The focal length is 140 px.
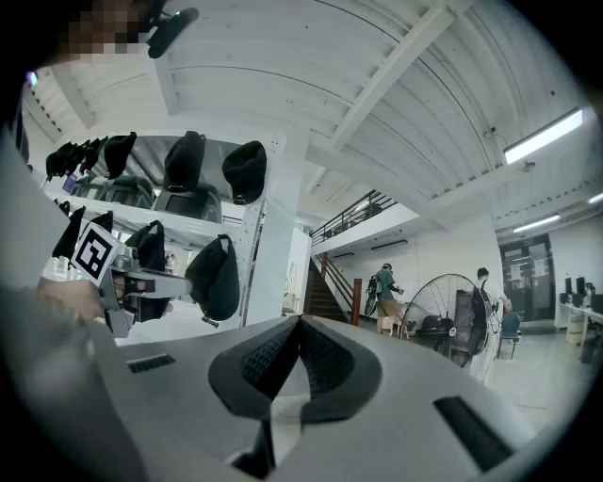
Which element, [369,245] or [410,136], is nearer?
[410,136]

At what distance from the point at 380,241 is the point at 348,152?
3.254 meters

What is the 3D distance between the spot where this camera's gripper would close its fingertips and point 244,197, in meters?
0.436

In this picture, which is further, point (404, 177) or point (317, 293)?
point (317, 293)

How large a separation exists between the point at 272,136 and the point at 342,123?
1.020 meters

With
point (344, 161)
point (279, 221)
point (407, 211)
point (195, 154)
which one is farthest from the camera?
point (407, 211)

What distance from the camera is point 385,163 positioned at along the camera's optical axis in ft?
4.902

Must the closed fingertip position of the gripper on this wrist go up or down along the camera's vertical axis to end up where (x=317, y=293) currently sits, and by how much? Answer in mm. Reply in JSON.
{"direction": "down", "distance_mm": 1477}

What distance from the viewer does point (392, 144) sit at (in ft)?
4.028

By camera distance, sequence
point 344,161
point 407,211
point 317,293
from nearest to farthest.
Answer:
1. point 344,161
2. point 407,211
3. point 317,293

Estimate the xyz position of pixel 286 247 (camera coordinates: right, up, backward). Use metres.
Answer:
(-0.106, -0.025, -0.928)

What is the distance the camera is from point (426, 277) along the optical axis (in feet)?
8.759

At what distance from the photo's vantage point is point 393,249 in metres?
3.709

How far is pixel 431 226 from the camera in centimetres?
258.5

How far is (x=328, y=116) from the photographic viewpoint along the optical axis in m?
1.090

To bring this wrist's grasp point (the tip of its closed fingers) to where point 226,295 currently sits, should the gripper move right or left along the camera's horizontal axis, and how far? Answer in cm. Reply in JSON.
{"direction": "left", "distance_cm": 19.7}

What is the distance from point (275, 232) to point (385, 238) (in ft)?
12.367

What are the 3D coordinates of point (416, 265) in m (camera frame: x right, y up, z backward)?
(2.853, -0.542, -2.958)

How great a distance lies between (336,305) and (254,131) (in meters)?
4.323

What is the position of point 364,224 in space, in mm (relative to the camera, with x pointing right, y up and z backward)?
(1579, 488, -3461)

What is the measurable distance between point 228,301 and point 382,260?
4553mm

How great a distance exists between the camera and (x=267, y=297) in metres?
0.822

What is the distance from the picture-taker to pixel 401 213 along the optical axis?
243.3cm

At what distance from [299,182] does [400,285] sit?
3.822 m

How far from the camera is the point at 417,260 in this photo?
2956 millimetres

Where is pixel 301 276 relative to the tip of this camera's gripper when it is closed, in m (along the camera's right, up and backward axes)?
(-0.035, -0.665, -2.916)
